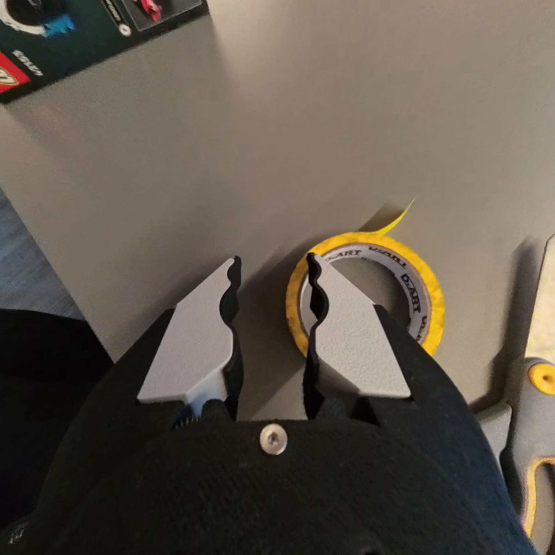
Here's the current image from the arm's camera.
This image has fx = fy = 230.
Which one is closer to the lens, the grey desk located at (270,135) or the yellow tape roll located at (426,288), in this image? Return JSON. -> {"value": "yellow tape roll"}
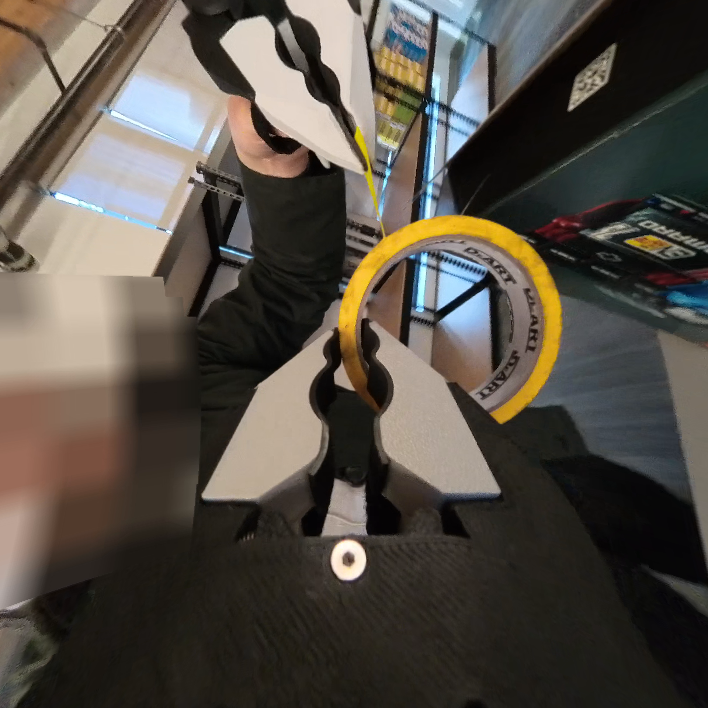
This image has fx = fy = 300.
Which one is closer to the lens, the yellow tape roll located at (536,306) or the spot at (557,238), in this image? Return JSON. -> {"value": "yellow tape roll located at (536,306)"}
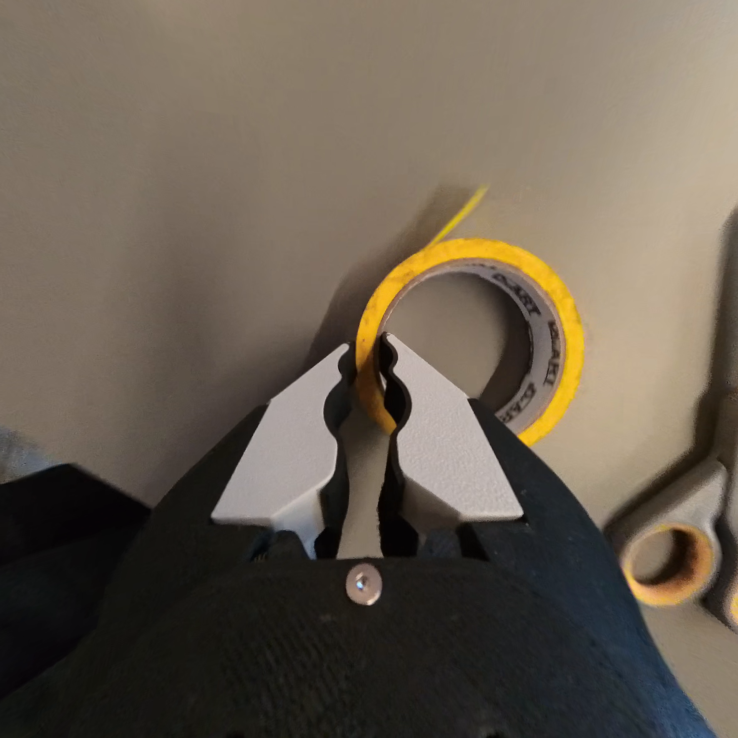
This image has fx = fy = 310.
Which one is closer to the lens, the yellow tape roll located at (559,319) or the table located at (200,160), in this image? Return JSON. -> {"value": "yellow tape roll"}
